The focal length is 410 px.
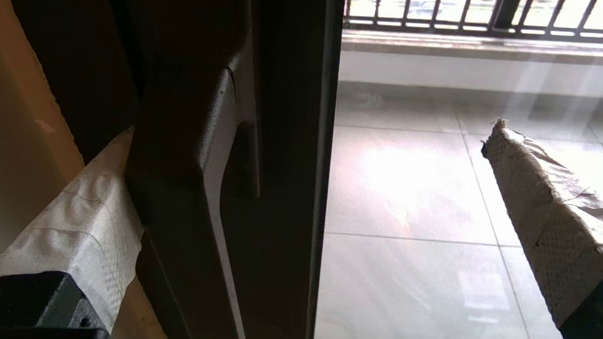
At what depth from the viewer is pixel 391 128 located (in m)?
1.766

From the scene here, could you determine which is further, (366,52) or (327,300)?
(366,52)

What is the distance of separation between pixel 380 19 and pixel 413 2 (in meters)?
0.167

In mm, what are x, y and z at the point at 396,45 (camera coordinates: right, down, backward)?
(425, -556, -1804)

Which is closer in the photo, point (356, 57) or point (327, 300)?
point (327, 300)

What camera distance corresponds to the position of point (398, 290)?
127.2 cm

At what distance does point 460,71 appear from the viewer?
1823 mm

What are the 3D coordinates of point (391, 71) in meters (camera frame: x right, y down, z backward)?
(0.418, -0.455, -1.864)

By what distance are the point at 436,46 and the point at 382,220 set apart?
84.9 centimetres

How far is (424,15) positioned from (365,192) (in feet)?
3.243

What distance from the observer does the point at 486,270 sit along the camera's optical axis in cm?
129.6

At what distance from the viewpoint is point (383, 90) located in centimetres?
193.3

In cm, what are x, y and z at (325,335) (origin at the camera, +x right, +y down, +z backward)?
(6.9, 48.5, -118.9)

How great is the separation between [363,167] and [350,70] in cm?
52.6

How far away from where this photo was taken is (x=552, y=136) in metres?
1.671

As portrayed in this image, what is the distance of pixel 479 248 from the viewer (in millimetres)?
1349

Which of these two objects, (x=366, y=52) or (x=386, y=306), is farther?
(x=366, y=52)

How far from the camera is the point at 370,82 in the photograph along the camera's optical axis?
1.905m

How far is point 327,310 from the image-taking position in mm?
1237

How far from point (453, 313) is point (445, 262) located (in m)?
0.170
